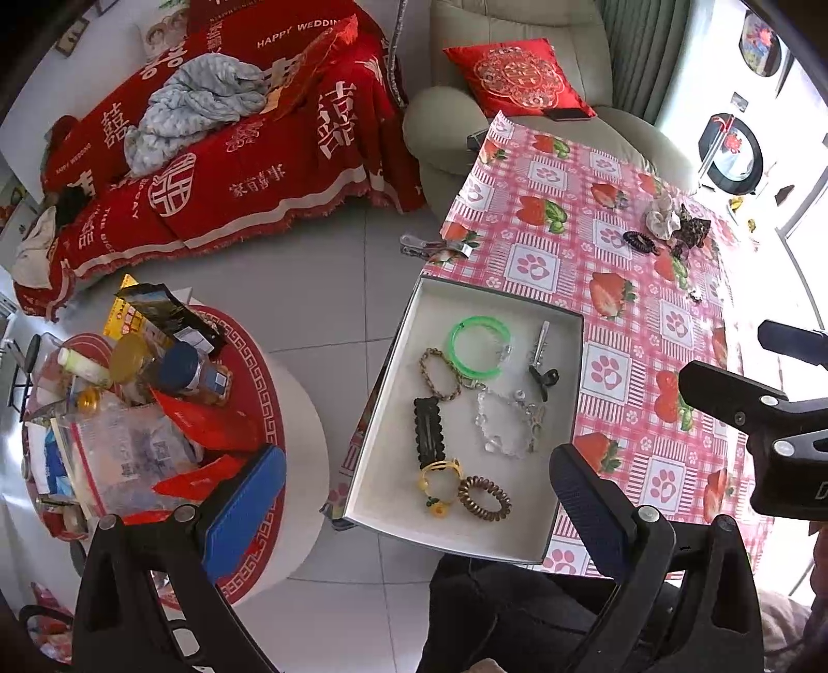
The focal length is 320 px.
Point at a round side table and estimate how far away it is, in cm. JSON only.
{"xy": [297, 457], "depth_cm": 59.7}
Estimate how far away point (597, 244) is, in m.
0.431
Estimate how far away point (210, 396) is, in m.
0.523
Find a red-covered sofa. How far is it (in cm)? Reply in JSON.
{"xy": [233, 140], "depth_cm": 79.6}
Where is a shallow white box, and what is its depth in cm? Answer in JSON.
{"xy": [564, 332], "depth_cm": 37.2}
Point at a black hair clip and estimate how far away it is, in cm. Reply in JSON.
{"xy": [428, 434], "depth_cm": 33.3}
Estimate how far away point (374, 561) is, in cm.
75.6
